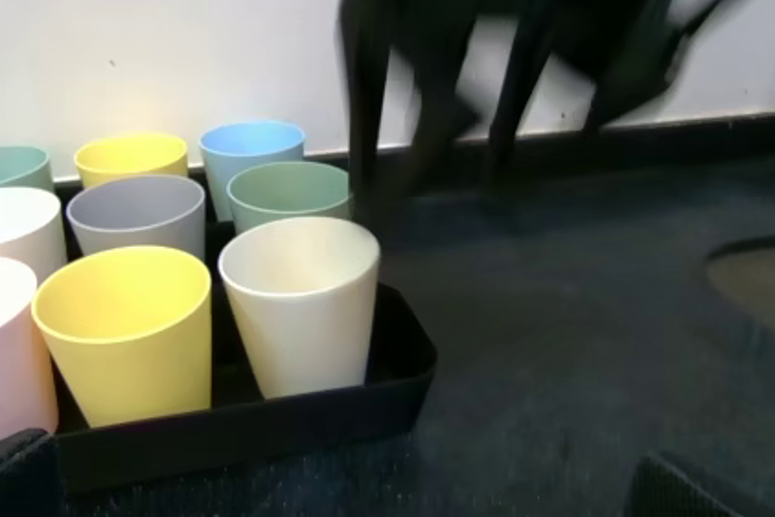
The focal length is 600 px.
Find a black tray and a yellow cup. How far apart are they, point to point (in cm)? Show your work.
Black tray: pixel (249, 427), depth ~ 26.4 cm
Yellow cup: pixel (124, 302), depth ~ 28.4 cm
Difference in the image plane ~ 8.3 cm
Depth difference = 28.4 - 26.4 = 2.0 cm
Distance = sqrt(difference in the image plane**2 + depth difference**2) = sqrt(8.3**2 + 2.0**2) = 8.5 cm
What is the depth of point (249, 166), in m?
0.390
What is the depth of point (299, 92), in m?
0.463
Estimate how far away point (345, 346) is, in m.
0.260
